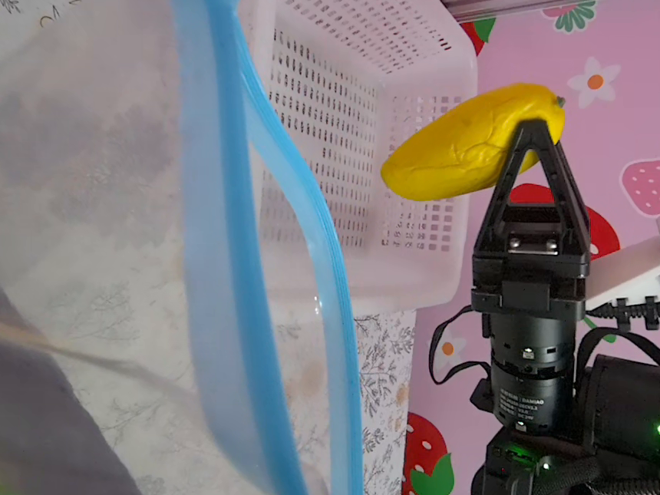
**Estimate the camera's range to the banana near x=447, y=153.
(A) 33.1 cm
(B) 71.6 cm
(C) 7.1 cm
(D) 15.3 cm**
A

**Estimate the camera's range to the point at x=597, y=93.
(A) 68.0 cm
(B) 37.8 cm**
A

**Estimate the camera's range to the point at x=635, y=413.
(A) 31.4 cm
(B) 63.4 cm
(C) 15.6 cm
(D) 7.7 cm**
A

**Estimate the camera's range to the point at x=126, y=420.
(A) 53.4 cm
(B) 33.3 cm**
B

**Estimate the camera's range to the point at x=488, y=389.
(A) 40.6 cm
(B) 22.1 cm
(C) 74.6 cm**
A

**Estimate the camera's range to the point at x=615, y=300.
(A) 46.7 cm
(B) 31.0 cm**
B

